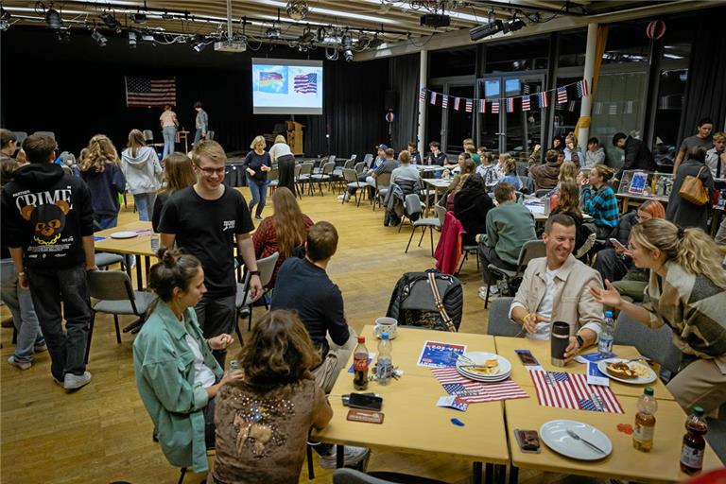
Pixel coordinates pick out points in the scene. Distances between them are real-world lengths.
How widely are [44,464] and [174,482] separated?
2.49 feet

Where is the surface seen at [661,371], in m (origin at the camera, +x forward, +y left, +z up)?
(2.98, -1.61, -0.70)

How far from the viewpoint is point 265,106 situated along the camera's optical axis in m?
14.3

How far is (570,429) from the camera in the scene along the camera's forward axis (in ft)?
6.63

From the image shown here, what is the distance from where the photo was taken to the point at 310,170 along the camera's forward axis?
40.3ft

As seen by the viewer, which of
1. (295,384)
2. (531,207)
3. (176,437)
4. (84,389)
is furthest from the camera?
(531,207)

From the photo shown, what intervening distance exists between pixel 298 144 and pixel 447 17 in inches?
342

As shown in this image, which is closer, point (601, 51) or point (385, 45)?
point (601, 51)

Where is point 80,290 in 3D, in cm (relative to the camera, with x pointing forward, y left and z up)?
(367, 187, -32)

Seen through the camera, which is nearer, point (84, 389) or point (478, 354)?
point (478, 354)

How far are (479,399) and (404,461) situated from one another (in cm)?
100

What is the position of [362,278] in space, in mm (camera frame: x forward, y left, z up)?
(6355, 5, -418)

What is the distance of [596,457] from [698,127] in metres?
8.03

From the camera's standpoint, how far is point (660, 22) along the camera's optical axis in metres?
8.94

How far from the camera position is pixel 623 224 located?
16.4 feet

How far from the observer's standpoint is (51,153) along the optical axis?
136 inches

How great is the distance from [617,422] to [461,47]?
1268cm

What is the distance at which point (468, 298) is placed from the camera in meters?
5.80

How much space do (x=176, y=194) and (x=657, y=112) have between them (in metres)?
8.94

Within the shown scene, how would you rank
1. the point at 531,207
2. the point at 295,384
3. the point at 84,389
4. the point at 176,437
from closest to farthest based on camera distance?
the point at 295,384 → the point at 176,437 → the point at 84,389 → the point at 531,207

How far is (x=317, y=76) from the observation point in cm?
1487

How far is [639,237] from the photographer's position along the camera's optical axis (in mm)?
2625

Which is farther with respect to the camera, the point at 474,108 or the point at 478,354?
the point at 474,108
